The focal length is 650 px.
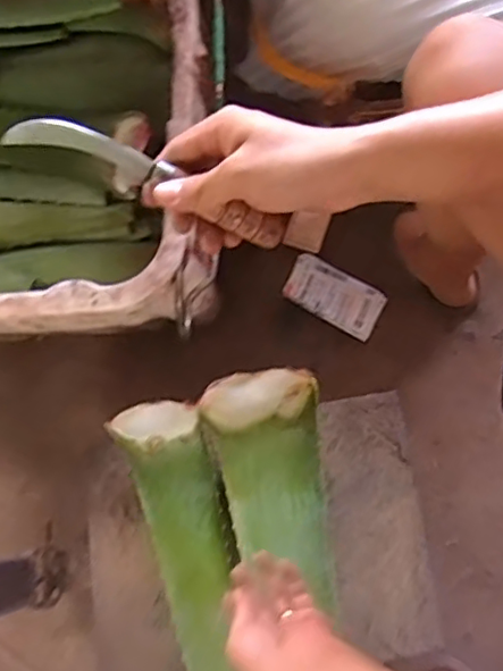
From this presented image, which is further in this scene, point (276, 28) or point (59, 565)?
point (59, 565)

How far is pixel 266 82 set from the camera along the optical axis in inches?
35.90

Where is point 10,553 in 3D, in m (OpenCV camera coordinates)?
(-0.311, 0.285, 0.951)

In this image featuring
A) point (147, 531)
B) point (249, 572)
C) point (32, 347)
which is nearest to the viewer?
point (249, 572)

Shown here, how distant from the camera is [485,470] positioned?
89.3 centimetres

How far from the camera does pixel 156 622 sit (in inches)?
31.71

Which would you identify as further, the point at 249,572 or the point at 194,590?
the point at 194,590

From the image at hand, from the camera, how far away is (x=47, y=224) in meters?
0.851

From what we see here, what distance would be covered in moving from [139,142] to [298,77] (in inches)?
8.63

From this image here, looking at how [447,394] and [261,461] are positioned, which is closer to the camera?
[261,461]

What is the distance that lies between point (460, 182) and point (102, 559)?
0.655 m

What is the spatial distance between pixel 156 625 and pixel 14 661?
252 mm

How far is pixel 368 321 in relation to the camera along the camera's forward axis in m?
0.932

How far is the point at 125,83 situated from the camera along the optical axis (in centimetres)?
79.9

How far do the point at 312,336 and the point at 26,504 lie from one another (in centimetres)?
45.7

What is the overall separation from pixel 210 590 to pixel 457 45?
0.639m

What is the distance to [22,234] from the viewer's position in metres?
0.855

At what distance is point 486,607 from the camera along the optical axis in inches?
33.10

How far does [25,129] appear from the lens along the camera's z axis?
41.3cm

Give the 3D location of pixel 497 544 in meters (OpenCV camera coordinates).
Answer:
(0.334, 0.279, 0.866)

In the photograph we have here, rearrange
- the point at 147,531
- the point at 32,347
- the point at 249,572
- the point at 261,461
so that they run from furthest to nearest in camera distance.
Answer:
1. the point at 32,347
2. the point at 147,531
3. the point at 261,461
4. the point at 249,572

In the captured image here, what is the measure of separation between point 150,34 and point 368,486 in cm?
63.5

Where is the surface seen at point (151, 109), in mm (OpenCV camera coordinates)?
(-121, -285, 825)
